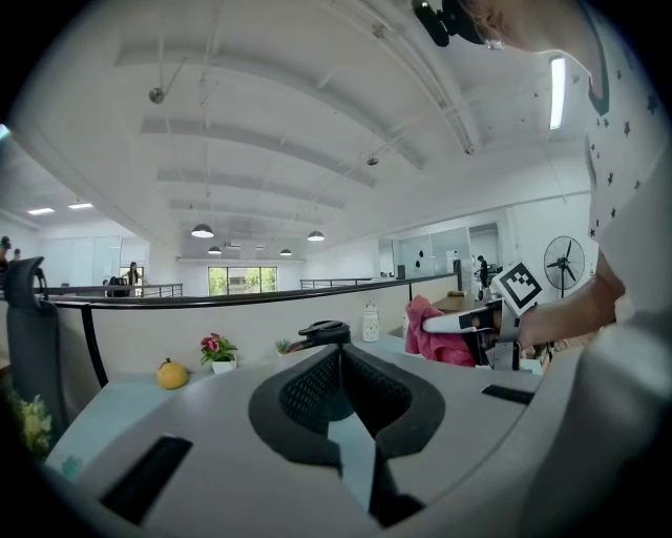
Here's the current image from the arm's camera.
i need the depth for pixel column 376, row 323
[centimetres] 72.1
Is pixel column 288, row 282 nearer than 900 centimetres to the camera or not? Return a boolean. true
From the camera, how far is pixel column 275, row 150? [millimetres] 2557
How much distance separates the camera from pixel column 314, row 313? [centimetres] 68.9
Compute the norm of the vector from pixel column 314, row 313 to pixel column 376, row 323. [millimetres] 297
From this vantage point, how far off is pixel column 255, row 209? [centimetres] 465.3
